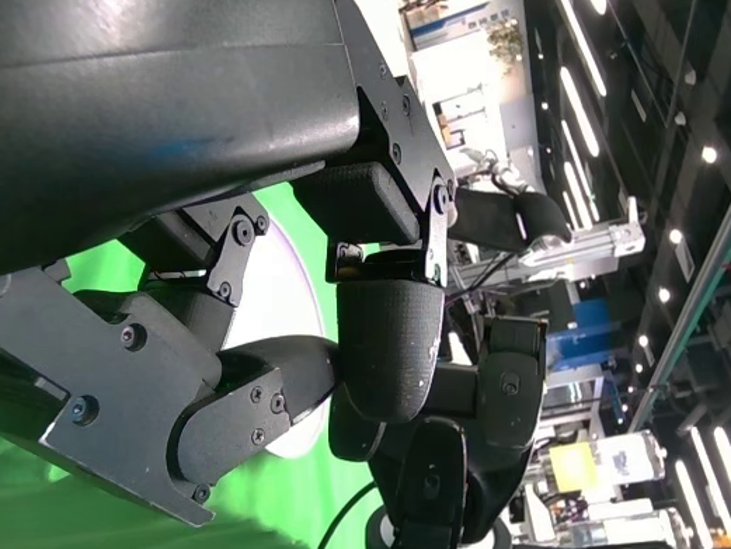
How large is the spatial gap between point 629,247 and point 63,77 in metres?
2.538

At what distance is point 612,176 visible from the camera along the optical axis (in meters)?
5.197

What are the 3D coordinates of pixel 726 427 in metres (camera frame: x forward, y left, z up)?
(4.645, -3.125, -1.325)

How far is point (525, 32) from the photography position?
4771 millimetres

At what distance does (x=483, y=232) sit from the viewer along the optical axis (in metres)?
2.105

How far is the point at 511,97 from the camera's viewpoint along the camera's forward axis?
497.4cm

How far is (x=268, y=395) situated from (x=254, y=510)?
11.74 inches

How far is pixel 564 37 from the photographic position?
4.812 m

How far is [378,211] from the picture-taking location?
0.115 meters

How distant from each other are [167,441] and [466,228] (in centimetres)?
207.0

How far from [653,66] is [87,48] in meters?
5.245

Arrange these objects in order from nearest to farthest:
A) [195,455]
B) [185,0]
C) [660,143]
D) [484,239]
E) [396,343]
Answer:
1. [185,0]
2. [195,455]
3. [396,343]
4. [484,239]
5. [660,143]

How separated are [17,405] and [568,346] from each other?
5328 millimetres

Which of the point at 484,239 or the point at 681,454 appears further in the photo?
the point at 681,454

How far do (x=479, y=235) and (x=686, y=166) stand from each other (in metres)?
2.972

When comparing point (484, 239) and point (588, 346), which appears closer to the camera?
point (484, 239)

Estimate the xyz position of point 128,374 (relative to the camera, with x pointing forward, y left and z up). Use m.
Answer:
(0.079, 0.034, -0.014)

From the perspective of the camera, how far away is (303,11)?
0.081m

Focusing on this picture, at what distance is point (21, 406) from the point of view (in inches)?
2.87

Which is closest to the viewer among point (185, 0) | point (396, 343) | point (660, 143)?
point (185, 0)

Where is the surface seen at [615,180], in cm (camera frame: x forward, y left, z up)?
(520.6, -235.9, 88.5)

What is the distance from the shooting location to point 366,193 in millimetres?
111

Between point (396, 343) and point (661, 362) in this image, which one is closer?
point (396, 343)
